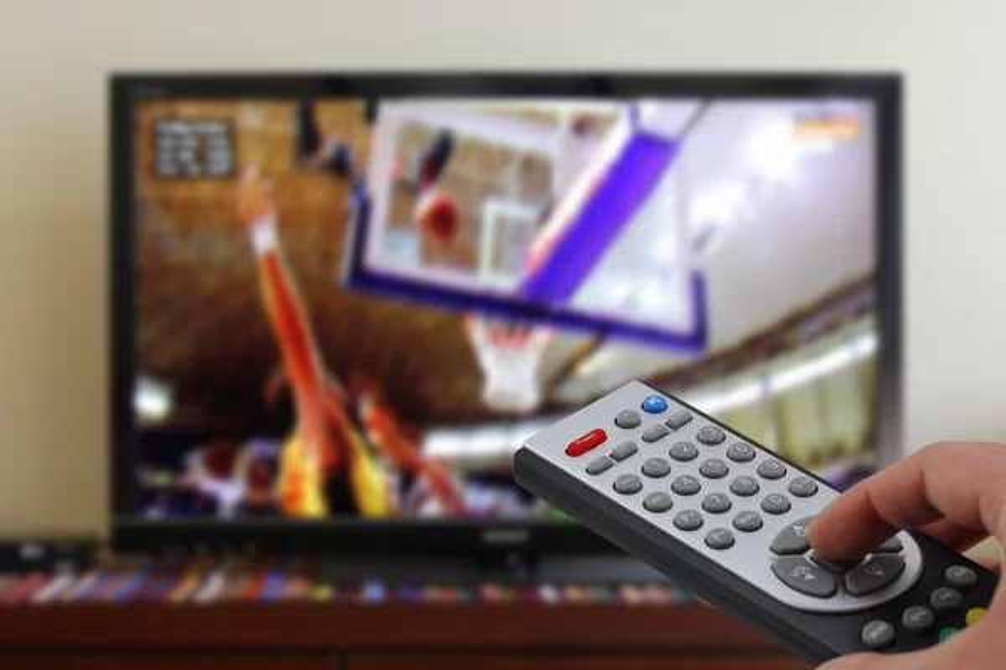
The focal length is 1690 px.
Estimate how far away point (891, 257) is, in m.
2.13
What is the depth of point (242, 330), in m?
2.13
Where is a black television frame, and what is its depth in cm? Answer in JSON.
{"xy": [458, 86], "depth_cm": 213.2}
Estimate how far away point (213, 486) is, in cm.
213.9
